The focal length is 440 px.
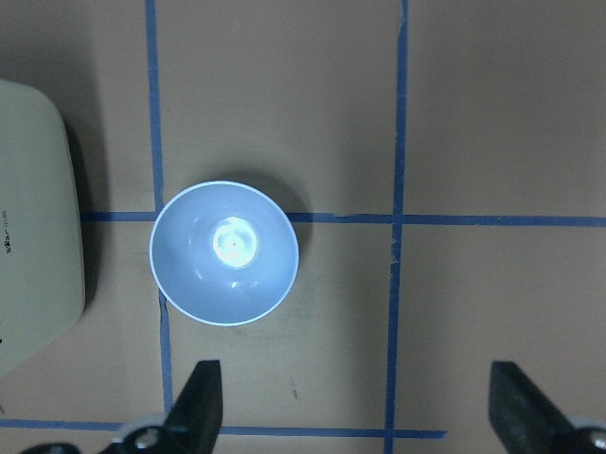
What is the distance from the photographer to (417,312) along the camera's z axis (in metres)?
0.47

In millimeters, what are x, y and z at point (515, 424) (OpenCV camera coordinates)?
(61, 57, 127)

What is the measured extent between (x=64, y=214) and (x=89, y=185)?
0.05 m

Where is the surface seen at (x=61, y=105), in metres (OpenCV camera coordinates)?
(-0.245, -0.124, 0.439)

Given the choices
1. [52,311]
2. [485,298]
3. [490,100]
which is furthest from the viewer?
[485,298]

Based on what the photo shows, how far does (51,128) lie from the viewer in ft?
1.33

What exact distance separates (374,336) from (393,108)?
0.24 meters

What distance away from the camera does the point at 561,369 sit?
471 mm

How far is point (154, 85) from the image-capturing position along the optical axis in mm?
435

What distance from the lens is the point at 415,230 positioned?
1.481 ft

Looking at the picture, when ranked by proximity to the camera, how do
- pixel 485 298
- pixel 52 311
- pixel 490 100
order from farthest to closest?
1. pixel 485 298
2. pixel 490 100
3. pixel 52 311

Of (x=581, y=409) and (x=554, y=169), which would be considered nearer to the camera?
(x=554, y=169)

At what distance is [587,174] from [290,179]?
11.72 inches

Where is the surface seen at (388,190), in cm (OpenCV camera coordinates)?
(8.5, -3.9, 44.6)

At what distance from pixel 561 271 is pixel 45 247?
50.0cm

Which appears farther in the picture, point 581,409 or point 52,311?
point 581,409

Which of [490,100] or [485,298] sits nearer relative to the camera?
[490,100]

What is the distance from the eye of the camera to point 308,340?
1.559 ft

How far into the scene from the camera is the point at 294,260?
1.348 ft

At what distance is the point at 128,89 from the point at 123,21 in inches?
2.52

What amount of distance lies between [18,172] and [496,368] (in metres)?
0.37

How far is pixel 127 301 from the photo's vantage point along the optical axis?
47.4cm

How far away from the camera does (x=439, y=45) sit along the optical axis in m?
0.42
